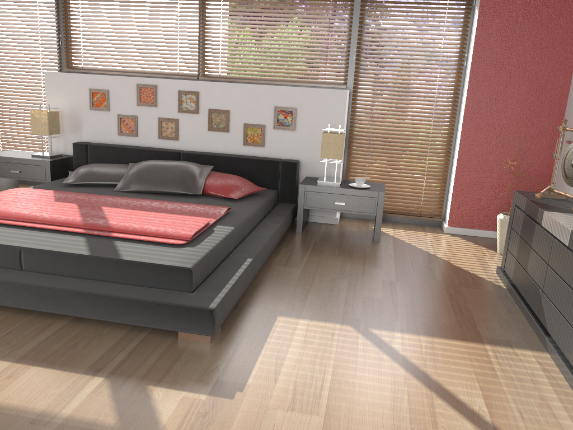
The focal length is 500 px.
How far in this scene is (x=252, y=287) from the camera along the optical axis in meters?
3.01

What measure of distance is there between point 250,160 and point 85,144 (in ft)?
5.22

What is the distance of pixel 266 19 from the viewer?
453cm

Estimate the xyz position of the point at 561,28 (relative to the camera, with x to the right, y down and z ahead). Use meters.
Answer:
(2.20, -1.49, 3.97)

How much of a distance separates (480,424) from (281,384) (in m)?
0.77

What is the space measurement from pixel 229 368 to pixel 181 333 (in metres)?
0.34

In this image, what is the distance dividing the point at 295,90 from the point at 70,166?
2284 millimetres

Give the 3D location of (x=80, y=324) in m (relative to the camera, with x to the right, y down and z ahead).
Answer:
(-1.01, 0.53, 2.43)

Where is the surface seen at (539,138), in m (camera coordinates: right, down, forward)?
(2.13, -0.65, 4.19)

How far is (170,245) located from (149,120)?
232 centimetres

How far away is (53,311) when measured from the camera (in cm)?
241

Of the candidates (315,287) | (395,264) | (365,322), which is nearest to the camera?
(365,322)

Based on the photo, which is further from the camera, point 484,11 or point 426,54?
point 426,54

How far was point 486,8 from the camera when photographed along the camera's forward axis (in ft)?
13.2

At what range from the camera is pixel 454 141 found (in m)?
4.52

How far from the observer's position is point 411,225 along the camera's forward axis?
470 centimetres

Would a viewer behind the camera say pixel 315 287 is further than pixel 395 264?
No

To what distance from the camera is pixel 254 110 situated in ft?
14.7

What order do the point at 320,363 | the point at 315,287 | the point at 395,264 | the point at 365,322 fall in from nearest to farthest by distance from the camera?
1. the point at 320,363
2. the point at 365,322
3. the point at 315,287
4. the point at 395,264

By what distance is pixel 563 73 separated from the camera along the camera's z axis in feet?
13.3

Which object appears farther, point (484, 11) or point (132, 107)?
point (132, 107)

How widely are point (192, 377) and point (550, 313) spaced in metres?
1.79

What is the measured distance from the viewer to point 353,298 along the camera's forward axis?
293 cm
